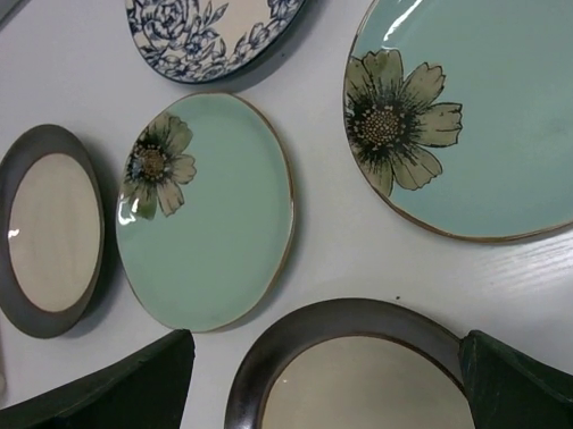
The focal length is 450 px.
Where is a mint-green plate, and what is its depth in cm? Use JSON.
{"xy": [205, 221], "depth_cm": 38.1}
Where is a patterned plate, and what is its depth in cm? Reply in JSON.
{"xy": [194, 40], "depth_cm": 38.8}
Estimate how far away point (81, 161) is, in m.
0.444
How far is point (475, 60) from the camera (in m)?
0.278
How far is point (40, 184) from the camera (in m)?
0.491
